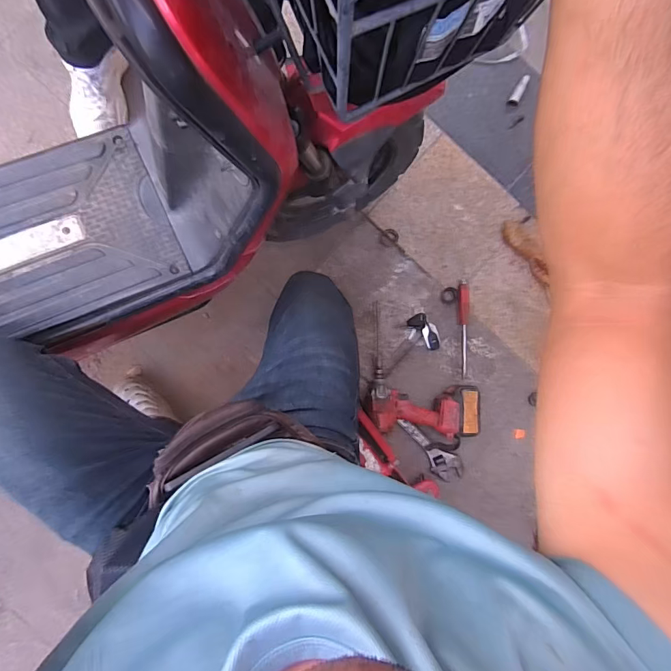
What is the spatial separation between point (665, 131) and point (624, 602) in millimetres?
246

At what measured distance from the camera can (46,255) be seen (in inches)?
24.41

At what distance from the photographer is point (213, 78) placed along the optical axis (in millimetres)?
328

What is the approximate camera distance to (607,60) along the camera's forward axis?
9.38 inches

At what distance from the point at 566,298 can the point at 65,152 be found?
72.3cm

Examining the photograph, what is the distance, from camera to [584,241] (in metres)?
0.29

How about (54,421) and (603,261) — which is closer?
(603,261)

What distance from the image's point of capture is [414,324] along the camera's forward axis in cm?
103.7

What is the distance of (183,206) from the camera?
0.65m

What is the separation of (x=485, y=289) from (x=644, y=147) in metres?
0.87

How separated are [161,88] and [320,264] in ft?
2.30

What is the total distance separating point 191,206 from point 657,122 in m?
0.57

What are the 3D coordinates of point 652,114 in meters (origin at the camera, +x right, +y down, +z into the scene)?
(0.173, -0.120, 0.242)

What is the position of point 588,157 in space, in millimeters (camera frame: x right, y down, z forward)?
(154, -108, 266)

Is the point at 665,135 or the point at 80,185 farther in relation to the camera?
the point at 80,185

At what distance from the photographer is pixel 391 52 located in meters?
0.36

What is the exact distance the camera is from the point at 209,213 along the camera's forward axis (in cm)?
61.6

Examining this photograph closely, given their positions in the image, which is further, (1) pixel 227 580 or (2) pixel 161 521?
(2) pixel 161 521

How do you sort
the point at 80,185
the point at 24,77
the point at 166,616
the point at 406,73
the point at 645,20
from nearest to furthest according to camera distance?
the point at 645,20
the point at 166,616
the point at 406,73
the point at 80,185
the point at 24,77

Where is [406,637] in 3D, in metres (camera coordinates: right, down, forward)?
(0.035, 0.149, 0.203)

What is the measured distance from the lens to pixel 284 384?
26.64 inches

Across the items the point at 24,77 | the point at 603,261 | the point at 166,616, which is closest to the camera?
the point at 166,616

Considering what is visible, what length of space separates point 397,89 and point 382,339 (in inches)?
25.09
